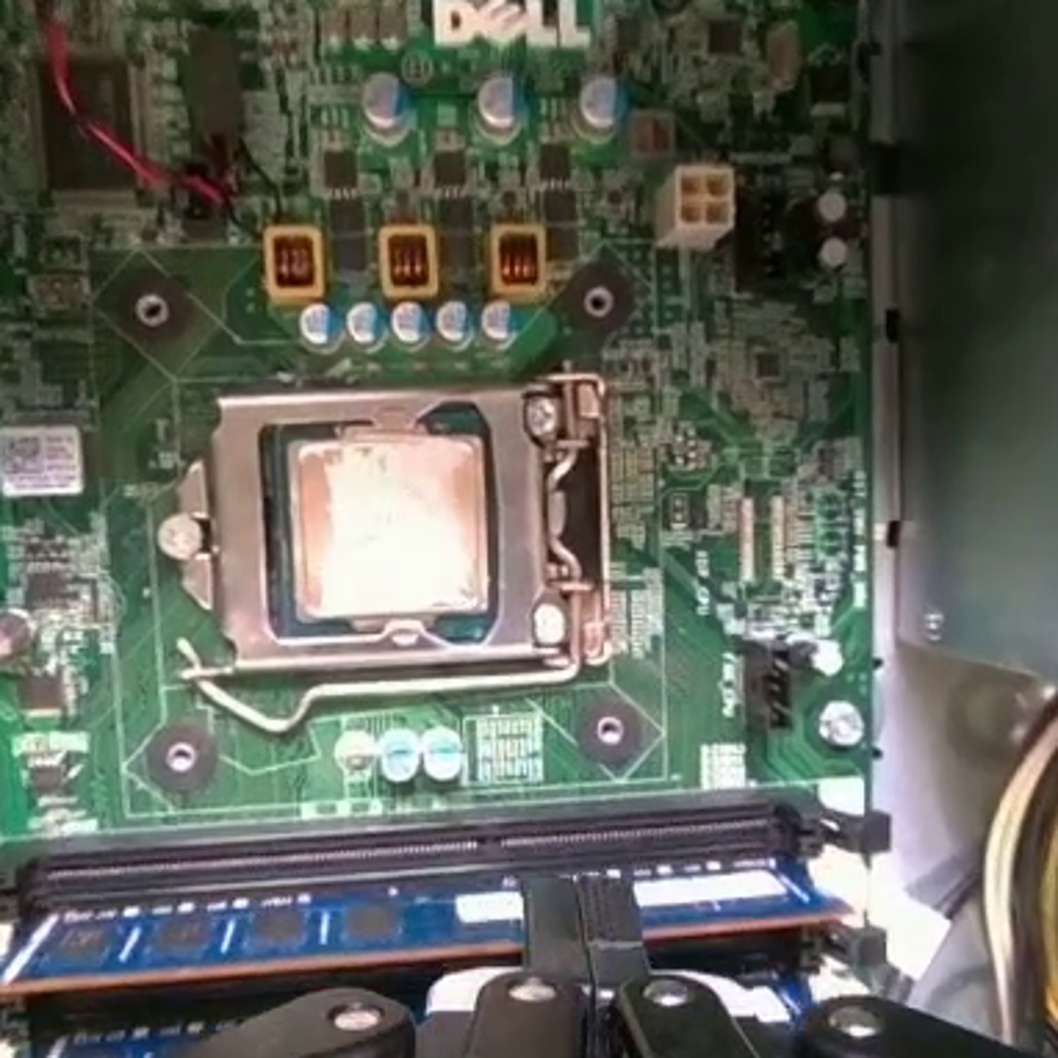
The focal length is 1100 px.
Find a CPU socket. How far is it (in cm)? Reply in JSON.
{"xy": [380, 533], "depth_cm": 18.4}
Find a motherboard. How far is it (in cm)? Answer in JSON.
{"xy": [270, 394], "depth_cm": 18.1}
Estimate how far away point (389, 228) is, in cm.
17.8
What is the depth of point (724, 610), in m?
0.20
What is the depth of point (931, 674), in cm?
21.3
